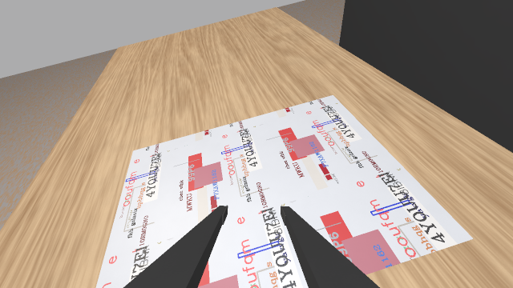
- end effector tip to the sheet of paper at pixel 264,177 distance (centimetres): 5.5
- the surface at 108,103 from gripper fingertips (centimetres): 38.3
- measured fingertip distance to the surface at 369,168 (centimetres): 12.7
- fingers to the surface at 160,73 forward along the gripper's pointing direction (centimetres): 28.2
- the surface at 160,73 sideways distance from gripper (centimetres): left by 21.0
